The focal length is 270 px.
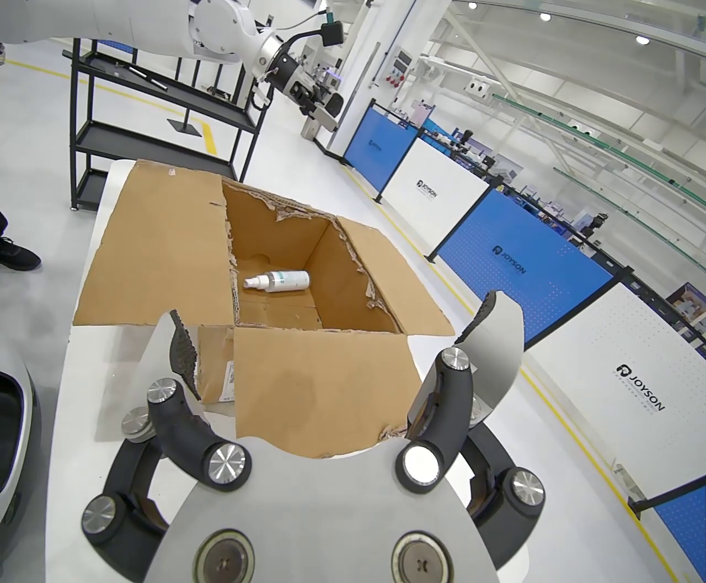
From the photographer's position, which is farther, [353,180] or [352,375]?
[353,180]

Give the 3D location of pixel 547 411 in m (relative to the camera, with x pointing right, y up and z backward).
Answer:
(1.801, -0.993, -2.116)

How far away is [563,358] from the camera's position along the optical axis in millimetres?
2262

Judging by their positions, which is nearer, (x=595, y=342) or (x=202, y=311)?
(x=202, y=311)

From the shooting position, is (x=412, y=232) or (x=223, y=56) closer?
(x=223, y=56)

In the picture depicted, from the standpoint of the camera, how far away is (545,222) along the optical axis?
2610 millimetres

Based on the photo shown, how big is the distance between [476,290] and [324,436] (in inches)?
124.79

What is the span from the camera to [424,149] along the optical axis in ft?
11.624

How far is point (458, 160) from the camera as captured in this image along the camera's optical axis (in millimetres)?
3444

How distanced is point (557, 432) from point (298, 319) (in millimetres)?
2559

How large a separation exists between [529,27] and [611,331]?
571.7 centimetres

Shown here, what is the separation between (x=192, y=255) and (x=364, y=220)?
3.152 meters

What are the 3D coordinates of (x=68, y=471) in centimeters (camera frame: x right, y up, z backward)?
(-25.0, -17.3, -25.2)

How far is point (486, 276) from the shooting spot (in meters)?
2.885

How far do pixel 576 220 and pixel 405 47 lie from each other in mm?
4063

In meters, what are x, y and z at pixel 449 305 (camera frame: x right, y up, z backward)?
(1.192, -0.156, -2.688)

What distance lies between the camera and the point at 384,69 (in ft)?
12.568

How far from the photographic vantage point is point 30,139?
1.598 m

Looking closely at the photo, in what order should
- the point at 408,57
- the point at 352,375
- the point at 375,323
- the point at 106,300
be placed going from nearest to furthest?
1. the point at 106,300
2. the point at 352,375
3. the point at 375,323
4. the point at 408,57

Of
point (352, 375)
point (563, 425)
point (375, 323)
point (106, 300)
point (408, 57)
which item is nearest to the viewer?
point (106, 300)

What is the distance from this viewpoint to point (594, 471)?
6.022 ft

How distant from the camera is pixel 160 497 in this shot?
275mm

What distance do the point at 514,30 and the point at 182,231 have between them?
726.8cm
